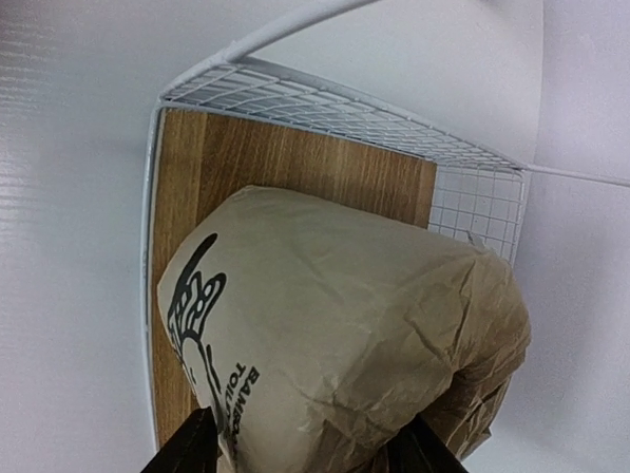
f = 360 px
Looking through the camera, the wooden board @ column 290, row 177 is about 18.3 cm away.
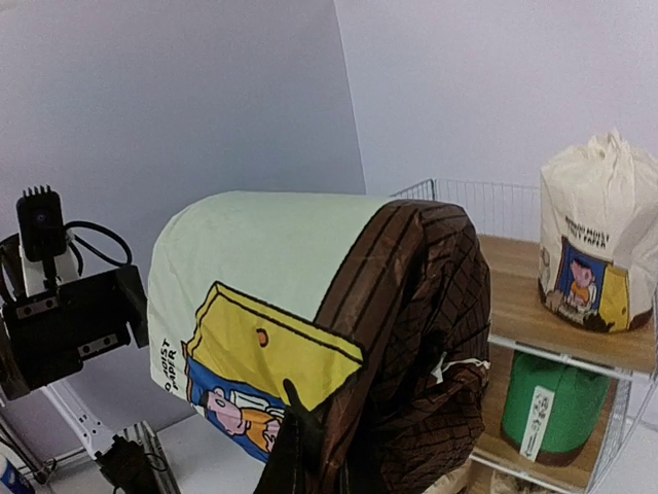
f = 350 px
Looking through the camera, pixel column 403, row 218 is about 8.3 cm away.
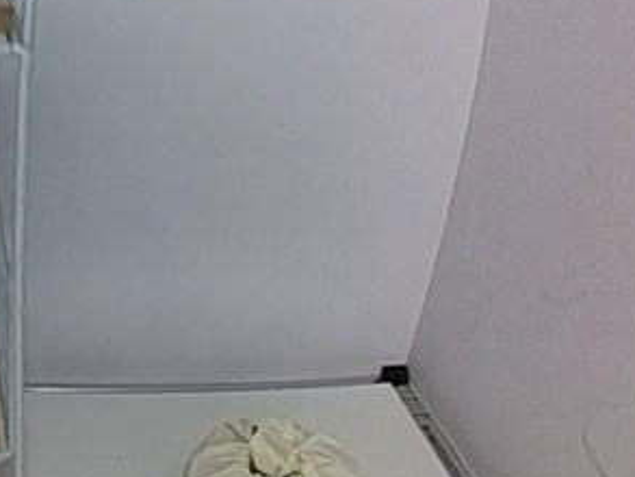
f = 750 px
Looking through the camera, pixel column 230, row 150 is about 67.1 cm away.
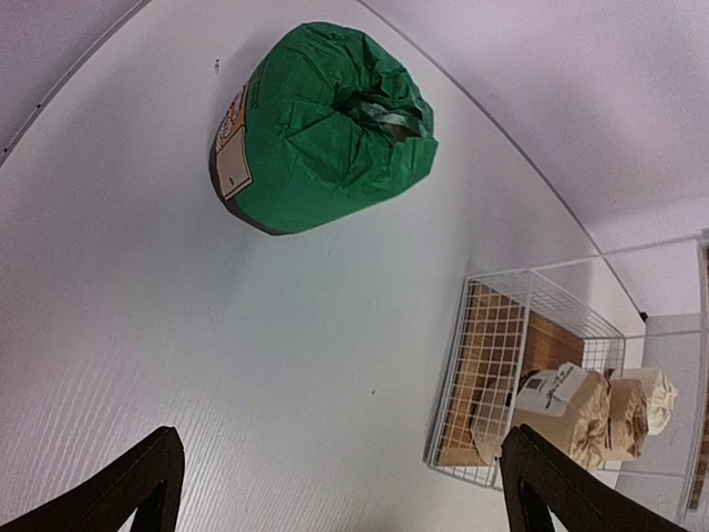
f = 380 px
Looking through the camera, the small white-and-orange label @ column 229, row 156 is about 21.9 cm away.
